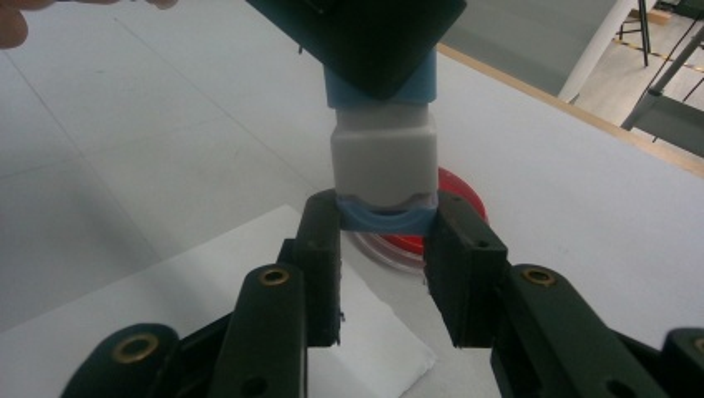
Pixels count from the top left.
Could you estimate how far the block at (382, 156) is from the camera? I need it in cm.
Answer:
8.0 cm.
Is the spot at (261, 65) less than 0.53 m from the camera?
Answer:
Yes.
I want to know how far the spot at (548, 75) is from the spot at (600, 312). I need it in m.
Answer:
1.576 m.
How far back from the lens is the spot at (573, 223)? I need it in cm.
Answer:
23.5 cm.
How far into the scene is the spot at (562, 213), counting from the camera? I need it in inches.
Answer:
9.5 in.
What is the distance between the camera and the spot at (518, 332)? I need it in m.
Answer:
0.062 m.
